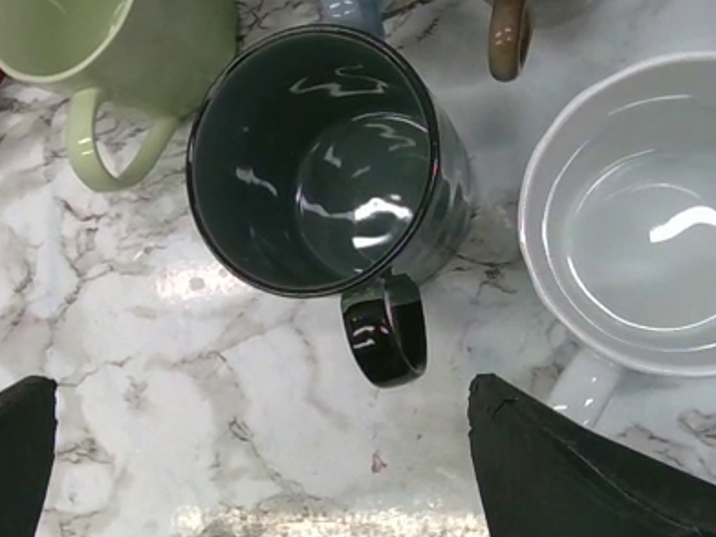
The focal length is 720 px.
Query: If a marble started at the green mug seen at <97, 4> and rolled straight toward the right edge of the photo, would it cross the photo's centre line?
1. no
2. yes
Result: 2
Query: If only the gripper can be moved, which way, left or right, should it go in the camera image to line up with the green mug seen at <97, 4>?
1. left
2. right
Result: 1
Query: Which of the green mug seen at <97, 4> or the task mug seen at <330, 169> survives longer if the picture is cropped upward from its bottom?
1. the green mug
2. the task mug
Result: 1
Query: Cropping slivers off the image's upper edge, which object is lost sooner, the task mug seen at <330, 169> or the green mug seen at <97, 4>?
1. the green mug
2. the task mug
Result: 1
